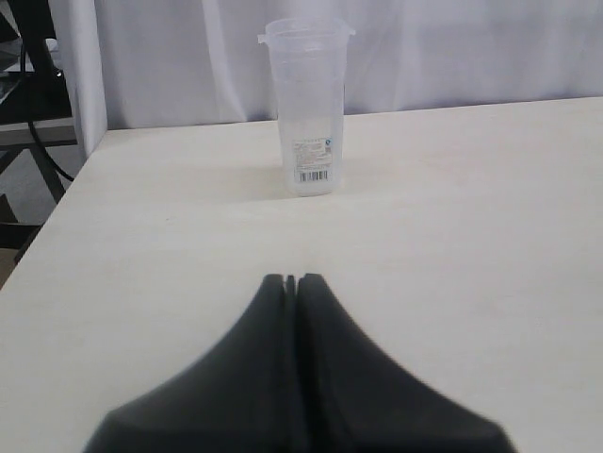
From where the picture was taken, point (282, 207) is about 48.6 centimeters away.
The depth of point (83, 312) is 37.4 centimeters.
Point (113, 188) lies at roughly 53.3 centimeters from the camera.
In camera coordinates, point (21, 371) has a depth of 33.0 centimeters.
